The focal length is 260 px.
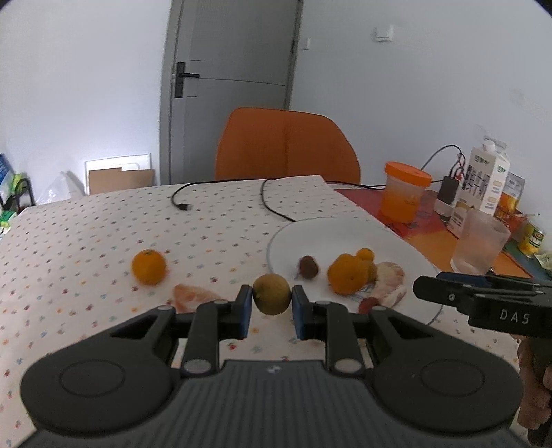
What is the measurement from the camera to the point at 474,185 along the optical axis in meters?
0.401

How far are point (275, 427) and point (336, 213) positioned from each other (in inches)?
17.69

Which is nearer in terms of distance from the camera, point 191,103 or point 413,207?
point 413,207

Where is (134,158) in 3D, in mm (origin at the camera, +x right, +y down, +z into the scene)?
(-898, -462, 1430)

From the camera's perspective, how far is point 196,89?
1.383m

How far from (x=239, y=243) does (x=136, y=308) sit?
16.2 centimetres

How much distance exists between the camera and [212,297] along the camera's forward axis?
23.0 cm

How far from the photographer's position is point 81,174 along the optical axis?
1.308 meters

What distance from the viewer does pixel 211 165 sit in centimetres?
168.1

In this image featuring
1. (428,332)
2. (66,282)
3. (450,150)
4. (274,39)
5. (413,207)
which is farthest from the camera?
(274,39)

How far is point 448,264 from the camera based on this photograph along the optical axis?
36.1cm

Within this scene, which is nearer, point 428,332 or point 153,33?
point 428,332

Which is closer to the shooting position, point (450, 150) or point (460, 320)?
point (460, 320)

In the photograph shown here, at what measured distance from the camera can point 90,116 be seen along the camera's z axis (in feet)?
3.867

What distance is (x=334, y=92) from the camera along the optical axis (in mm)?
1243

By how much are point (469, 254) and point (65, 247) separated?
59.5 centimetres

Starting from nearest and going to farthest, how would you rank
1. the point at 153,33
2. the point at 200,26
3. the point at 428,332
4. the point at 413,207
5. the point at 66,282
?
the point at 428,332 → the point at 66,282 → the point at 413,207 → the point at 153,33 → the point at 200,26

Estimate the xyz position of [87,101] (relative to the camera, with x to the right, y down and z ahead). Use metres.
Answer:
(-1.152, -0.795, 1.120)

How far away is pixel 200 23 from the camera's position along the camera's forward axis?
115.6 centimetres

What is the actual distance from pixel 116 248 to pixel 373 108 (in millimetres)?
1152

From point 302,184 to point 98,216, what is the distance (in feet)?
1.398

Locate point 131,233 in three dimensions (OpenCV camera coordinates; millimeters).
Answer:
(-201, 5, 326)

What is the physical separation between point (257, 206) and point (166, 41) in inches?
56.70
